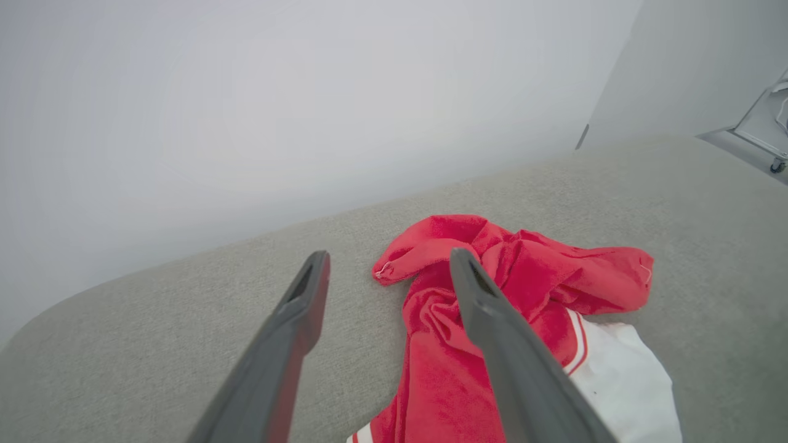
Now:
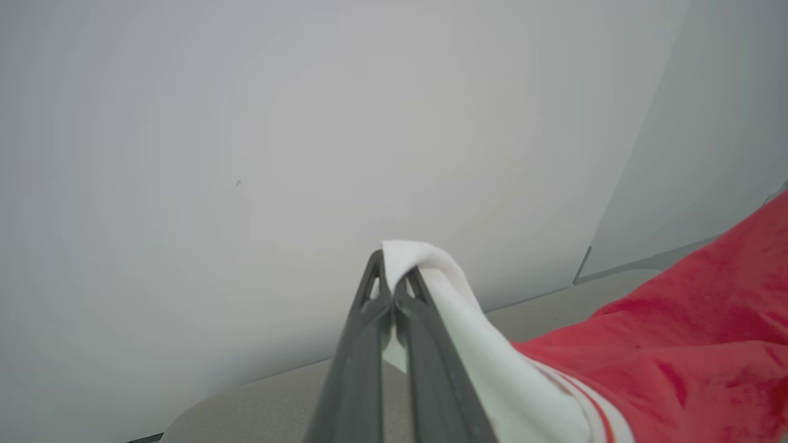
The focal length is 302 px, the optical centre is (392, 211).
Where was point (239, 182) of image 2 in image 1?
out of view
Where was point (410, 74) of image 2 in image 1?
out of view
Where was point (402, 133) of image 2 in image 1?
out of view
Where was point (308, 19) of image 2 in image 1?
out of view
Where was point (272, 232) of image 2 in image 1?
[116, 17]
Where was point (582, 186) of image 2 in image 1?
out of view
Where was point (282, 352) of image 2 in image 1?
[209, 246]
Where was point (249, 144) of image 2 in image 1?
out of view
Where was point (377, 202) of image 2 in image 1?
out of view
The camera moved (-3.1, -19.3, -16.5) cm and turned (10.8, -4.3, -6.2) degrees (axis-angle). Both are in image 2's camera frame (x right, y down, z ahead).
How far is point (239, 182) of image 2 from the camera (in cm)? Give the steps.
In image 1: out of view, so can't triangulate
Estimated depth ≈ 43.7 cm
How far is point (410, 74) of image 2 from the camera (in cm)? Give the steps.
In image 1: out of view, so can't triangulate
Estimated depth ≈ 41.1 cm
